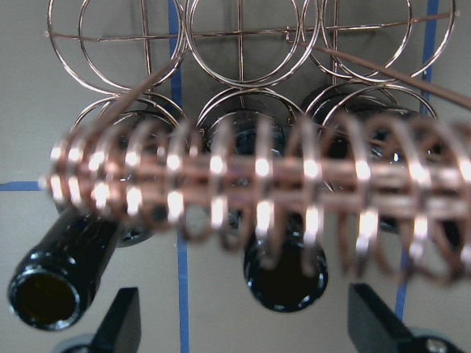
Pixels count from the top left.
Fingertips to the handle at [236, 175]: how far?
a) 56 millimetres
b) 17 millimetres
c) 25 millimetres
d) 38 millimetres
a
